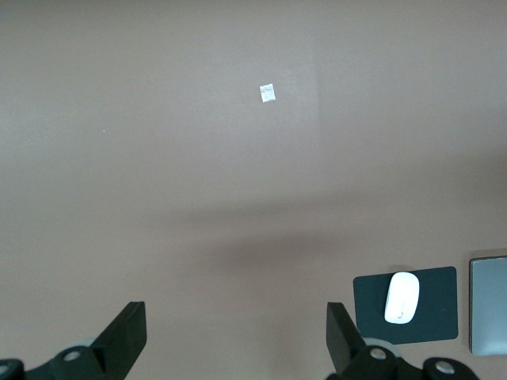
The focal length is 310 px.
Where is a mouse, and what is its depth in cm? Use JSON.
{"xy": [402, 301], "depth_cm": 62.2}
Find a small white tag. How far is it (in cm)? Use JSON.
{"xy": [266, 90], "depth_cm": 56.7}
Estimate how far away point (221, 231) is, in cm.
62.0
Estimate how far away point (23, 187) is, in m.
0.619
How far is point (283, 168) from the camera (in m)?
0.593
